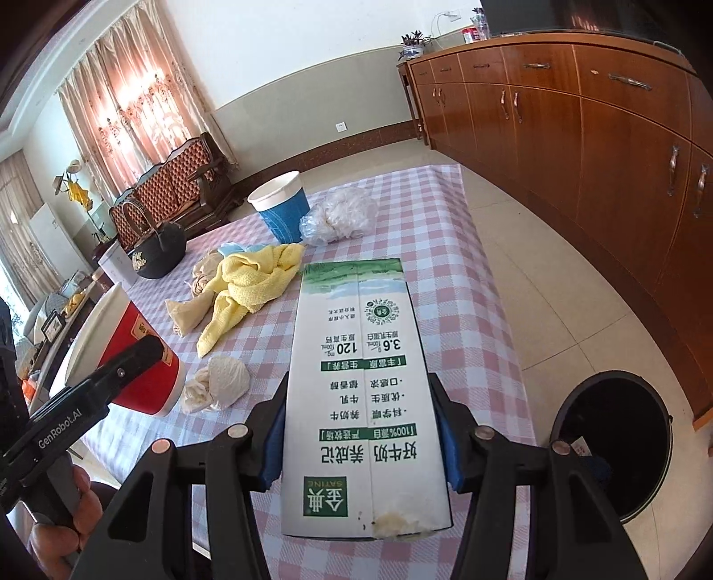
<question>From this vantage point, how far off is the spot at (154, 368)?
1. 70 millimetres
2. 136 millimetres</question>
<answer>2.</answer>
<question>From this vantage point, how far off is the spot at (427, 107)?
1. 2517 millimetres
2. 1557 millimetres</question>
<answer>2.</answer>
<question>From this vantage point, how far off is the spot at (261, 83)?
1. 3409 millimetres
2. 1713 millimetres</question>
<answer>2.</answer>
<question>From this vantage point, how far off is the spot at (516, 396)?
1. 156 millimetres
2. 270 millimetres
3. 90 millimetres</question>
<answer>1.</answer>
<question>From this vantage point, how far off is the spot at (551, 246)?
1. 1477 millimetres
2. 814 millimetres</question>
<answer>2.</answer>
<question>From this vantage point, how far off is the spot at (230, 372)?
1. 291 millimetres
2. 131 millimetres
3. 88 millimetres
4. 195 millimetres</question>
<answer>4.</answer>
